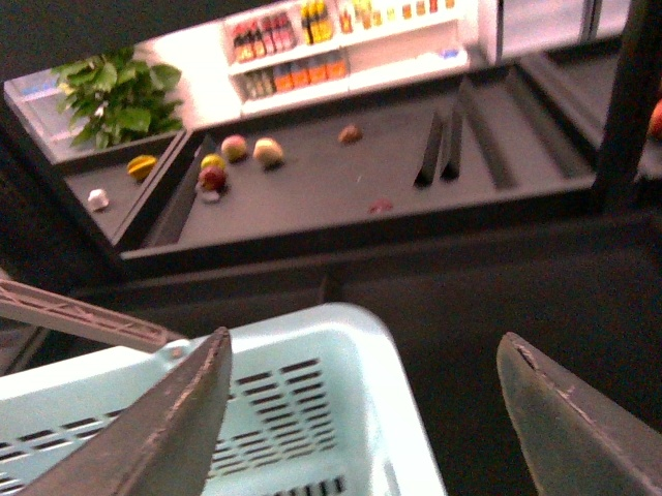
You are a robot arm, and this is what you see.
> The point at (186, 161) and the point at (274, 409): which one is nearer to the camera? Reply in plain English.
Between the point at (274, 409) and the point at (186, 161), the nearer to the camera turns out to be the point at (274, 409).
> Measure how far the point at (186, 161) and the point at (177, 185) are from each other. (in mm) Reply in plain English.
In the real scene, the point at (186, 161) and the point at (177, 185) are separated by 135 mm, point to point.
> I wonder if the point at (574, 120) is further away from the camera than the point at (624, 203). Write 1 for yes and 0 for no.
1
